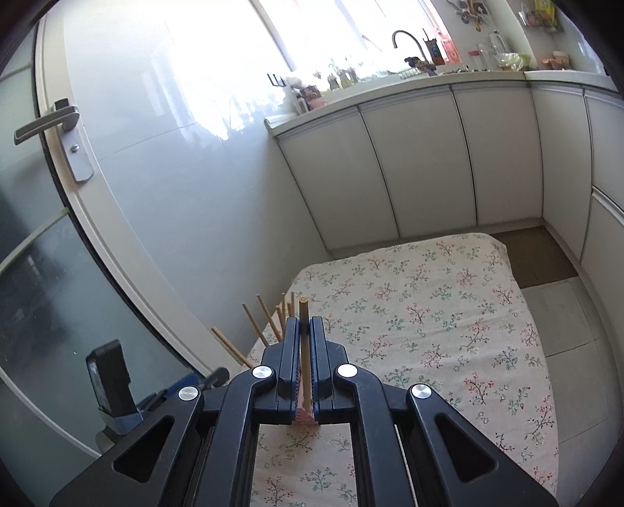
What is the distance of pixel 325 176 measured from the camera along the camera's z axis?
1040mm

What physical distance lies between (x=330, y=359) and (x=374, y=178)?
1010mm

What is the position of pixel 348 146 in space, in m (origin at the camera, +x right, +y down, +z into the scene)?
(0.183, -0.497, 0.917)

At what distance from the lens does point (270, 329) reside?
586 mm

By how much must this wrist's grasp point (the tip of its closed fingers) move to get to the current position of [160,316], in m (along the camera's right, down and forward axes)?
(-0.251, 0.055, 0.223)

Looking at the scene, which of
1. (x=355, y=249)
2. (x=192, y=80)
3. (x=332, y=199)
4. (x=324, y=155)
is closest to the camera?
(x=192, y=80)

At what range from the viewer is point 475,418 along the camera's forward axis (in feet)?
0.762

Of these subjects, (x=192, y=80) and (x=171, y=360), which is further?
(x=192, y=80)

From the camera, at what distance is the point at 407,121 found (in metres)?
0.766

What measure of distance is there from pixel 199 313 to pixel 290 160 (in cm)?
80.2

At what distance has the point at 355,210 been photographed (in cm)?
109.5

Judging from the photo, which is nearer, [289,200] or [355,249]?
[289,200]

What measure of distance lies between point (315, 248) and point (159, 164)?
2.741 feet

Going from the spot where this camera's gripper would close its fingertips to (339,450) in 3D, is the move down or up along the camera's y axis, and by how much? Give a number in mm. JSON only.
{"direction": "down", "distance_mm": 258}

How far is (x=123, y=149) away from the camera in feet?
1.302

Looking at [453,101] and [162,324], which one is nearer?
[162,324]

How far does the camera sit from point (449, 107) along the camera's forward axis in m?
0.656

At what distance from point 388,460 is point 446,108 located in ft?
3.450

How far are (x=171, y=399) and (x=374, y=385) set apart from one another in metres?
0.069

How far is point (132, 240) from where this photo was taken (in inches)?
12.84

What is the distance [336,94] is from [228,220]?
1161 millimetres

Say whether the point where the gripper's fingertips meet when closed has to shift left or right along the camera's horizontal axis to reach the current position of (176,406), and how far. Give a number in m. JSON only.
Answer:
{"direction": "left", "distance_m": 0.042}

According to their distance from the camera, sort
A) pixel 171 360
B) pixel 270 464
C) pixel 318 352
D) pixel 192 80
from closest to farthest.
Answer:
1. pixel 318 352
2. pixel 270 464
3. pixel 171 360
4. pixel 192 80

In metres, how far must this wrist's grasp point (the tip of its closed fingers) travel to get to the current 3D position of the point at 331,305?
0.468

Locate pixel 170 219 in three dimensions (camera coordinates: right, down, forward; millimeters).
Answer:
(-335, -111, 523)

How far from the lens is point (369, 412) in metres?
0.060

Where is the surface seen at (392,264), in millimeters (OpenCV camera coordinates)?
(233, 2, 607)
